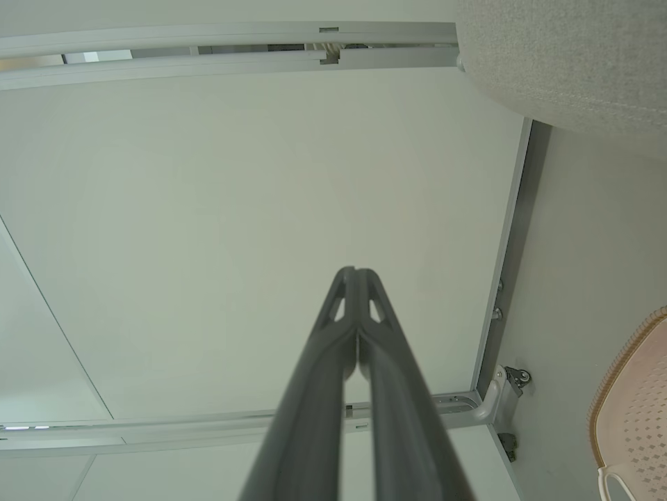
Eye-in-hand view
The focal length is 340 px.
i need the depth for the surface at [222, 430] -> 105.7 cm.
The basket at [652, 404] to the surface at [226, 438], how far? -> 103.6 cm.
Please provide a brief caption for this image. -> Grey gripper before white framed panels
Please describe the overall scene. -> The view is turned sideways, with the plain floor running along the right side and large pale panels in metal frames filling much of the rest. A grey gripper with two tapering fingers extends from the bottom edge towards the centre. A light grey fabric surface occupies the upper right corner, and a pale pink item with small holes and a tan rim is partly visible at the lower right.
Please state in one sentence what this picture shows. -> The picture shows a grey two-fingered gripper in front of pale panels in metal frames, with a caster wheel, a pale pink perforated item and a grey fabric-covered object nearby.
